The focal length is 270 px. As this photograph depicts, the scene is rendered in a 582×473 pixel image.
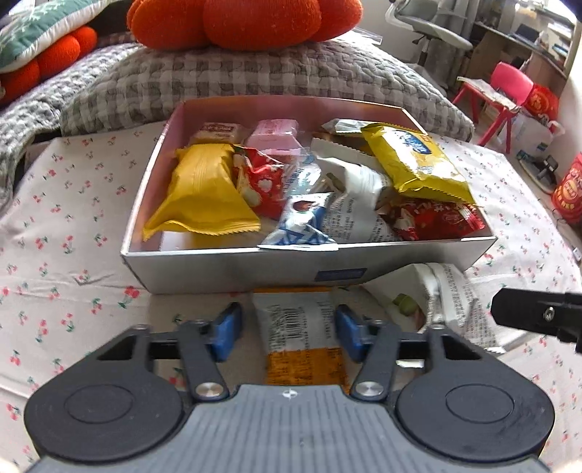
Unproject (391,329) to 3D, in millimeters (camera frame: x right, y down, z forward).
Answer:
(39, 31, 93)

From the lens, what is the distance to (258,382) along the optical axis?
0.137 m

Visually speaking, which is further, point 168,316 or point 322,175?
point 322,175

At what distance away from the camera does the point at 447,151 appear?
31.1 centimetres

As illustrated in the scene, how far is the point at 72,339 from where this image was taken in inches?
5.26

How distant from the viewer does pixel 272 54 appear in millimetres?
285

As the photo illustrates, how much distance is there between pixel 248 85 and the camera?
11.08 inches

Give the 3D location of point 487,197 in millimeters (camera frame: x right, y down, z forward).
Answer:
(248, -63, 266)

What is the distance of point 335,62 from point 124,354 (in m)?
0.378

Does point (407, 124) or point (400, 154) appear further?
point (407, 124)

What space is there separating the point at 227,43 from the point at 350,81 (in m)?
0.162

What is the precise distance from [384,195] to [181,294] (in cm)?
14.4

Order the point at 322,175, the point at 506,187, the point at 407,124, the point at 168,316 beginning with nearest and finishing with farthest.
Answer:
1. the point at 168,316
2. the point at 322,175
3. the point at 407,124
4. the point at 506,187

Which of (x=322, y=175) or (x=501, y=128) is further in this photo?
(x=501, y=128)

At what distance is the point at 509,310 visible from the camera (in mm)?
92

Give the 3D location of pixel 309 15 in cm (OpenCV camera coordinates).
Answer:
(2.4, -26.4, 22.3)

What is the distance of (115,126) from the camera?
264 mm

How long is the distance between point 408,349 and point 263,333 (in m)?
0.081

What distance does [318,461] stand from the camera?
3.9cm

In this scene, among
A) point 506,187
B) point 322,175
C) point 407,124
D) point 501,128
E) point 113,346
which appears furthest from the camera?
point 501,128

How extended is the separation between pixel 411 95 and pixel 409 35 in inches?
75.94

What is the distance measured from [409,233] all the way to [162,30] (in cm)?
34.5

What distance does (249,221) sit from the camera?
0.521 ft
